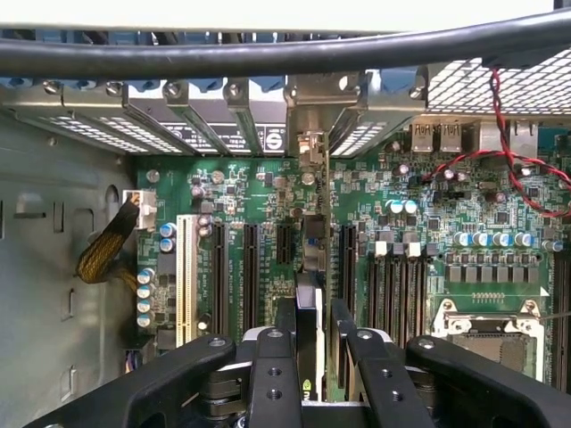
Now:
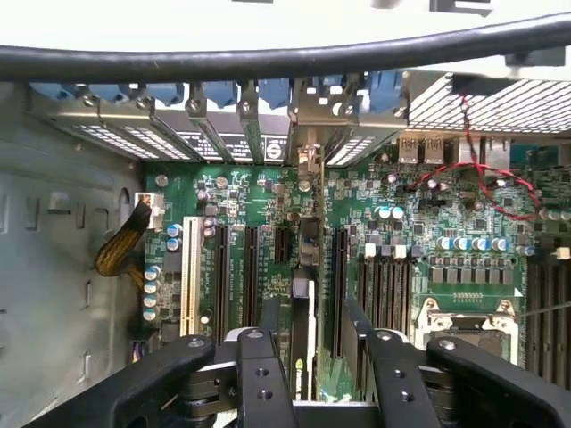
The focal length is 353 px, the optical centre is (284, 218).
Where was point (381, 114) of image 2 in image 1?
[394, 95]
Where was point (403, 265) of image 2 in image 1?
[417, 264]
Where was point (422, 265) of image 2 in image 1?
[438, 263]
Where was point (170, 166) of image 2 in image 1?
[162, 160]
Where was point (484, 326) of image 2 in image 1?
[507, 329]
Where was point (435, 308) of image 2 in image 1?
[453, 309]
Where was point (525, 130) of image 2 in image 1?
[556, 112]
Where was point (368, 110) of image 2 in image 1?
[378, 90]
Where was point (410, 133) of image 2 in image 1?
[425, 118]
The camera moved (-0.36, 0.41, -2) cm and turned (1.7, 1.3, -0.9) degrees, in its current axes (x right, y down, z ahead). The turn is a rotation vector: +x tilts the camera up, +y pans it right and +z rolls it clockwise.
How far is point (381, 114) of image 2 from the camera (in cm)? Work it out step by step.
Same point in image 1: (394, 95)
Lens distortion: small
Corrected for the turn = (394, 95) rotated by (-1.7, -1.3, 0.9) degrees = (386, 109)
Parallax in x = 386 - 381 = 5 px, too small to triangulate
Depth by eye ≈ 14.0 cm
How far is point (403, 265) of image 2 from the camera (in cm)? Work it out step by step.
Same point in image 1: (417, 264)
Lens distortion: small
Corrected for the turn = (417, 264) rotated by (-1.7, -1.3, 0.9) degrees = (408, 276)
Parallax in y = 276 - 265 = 11 px
Pixels from centre = 276 - 218 = 58 px
Depth = (focal length · move down - pixels from centre · move ahead) / parallax = (353 · 0.41 - 58 · (-2)) / 11 = (144.73 - (-116)) / 11 = 260.73 / 11 = 23.7 cm
